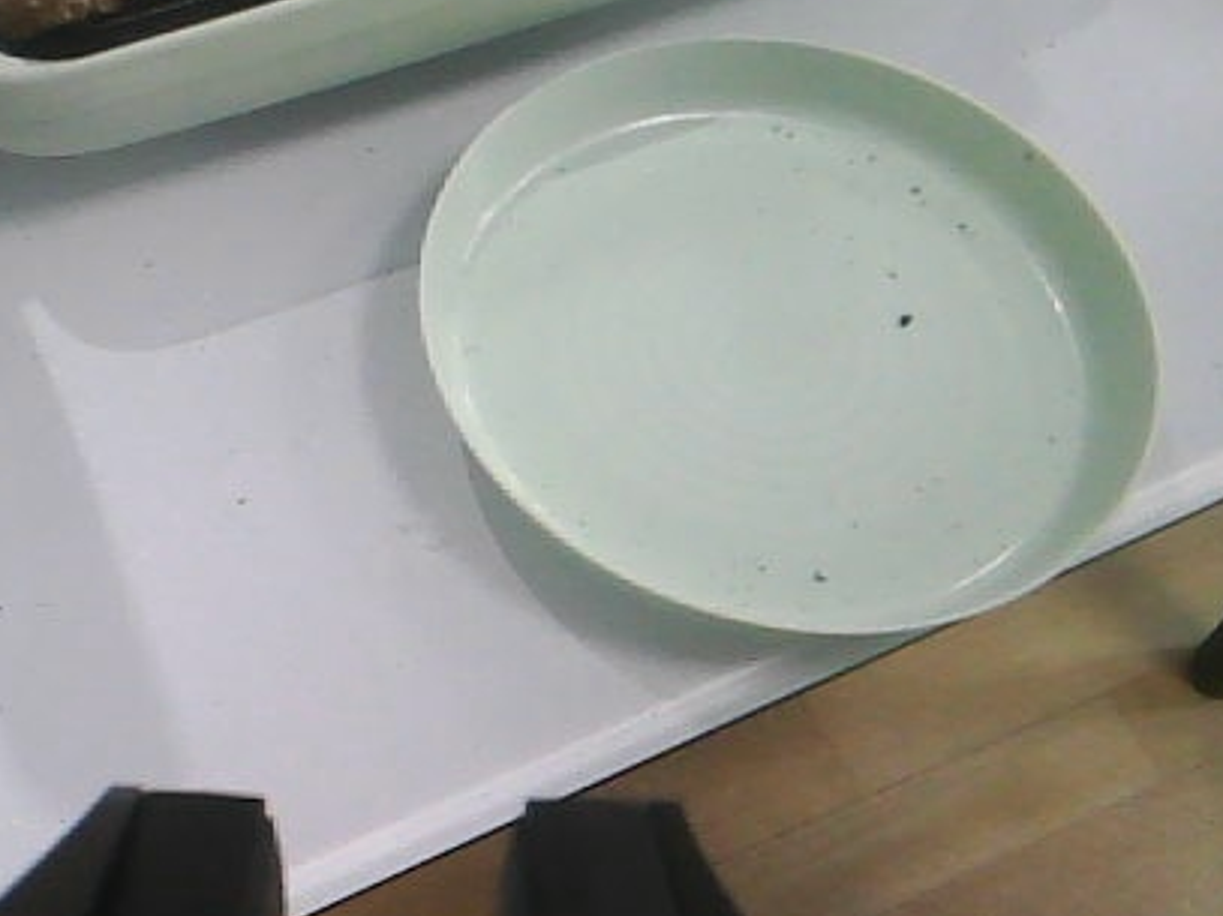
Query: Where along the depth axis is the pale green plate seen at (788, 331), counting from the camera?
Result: Approx. 38.3 centimeters.
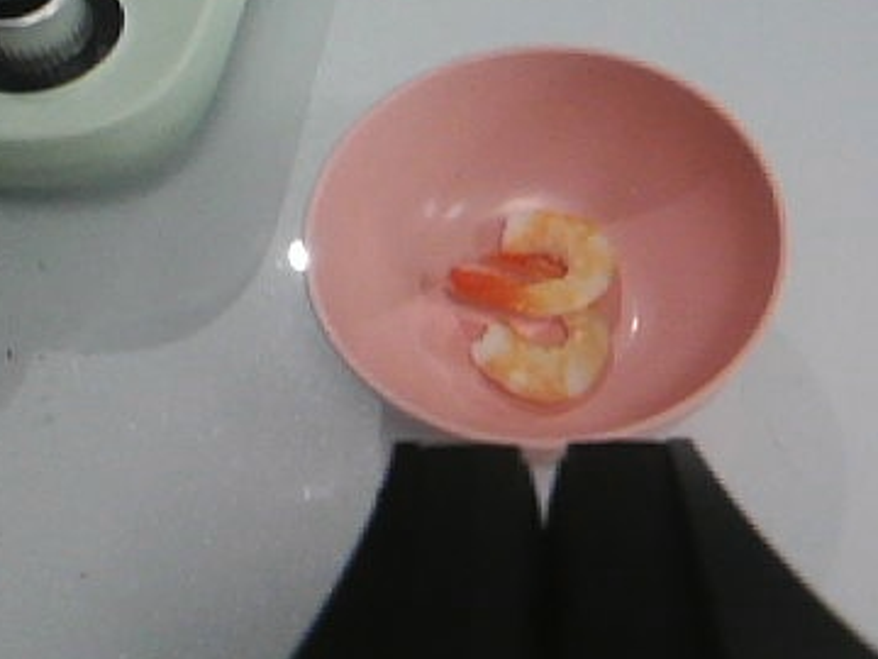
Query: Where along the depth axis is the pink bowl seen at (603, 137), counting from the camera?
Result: Approx. 38.1 centimeters.
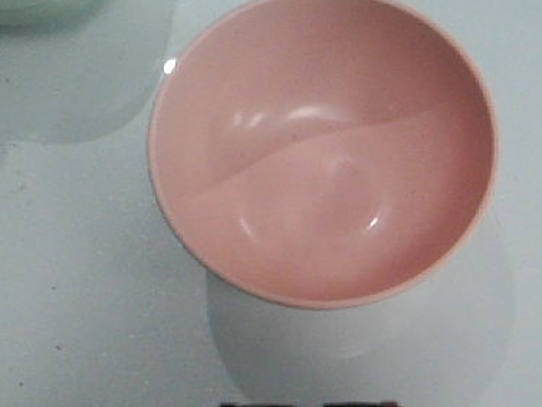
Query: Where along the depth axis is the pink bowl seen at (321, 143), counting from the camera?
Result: Approx. 32.6 centimeters.
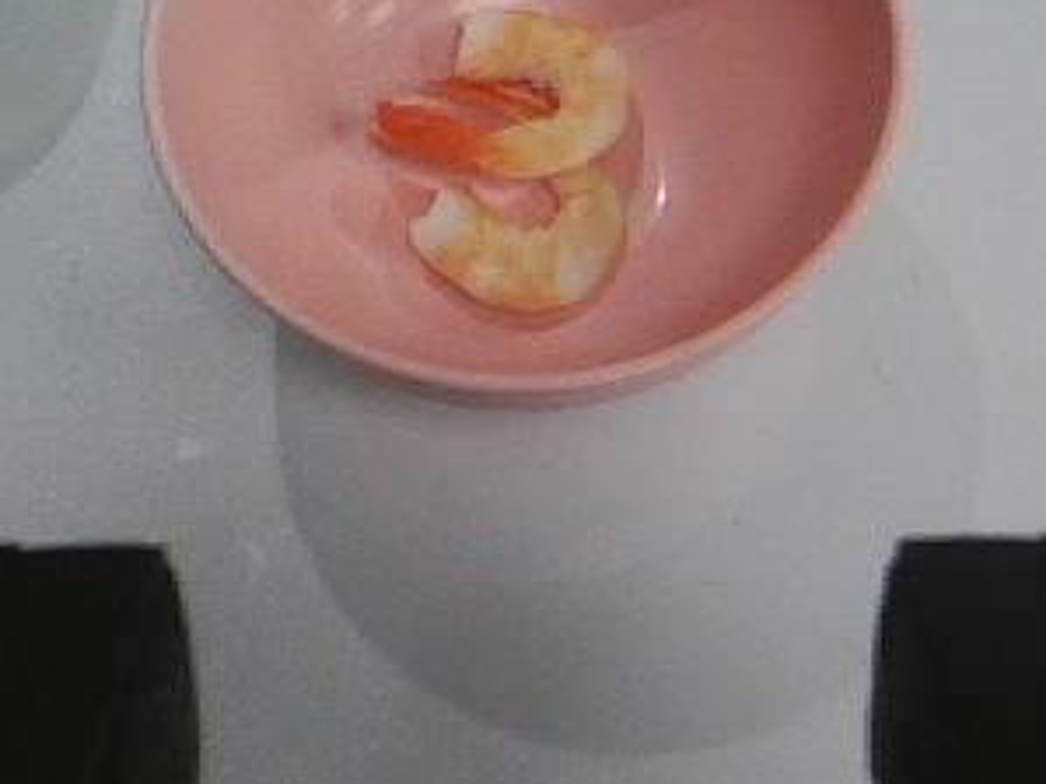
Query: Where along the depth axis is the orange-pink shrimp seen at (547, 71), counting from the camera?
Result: Approx. 35.1 centimeters.
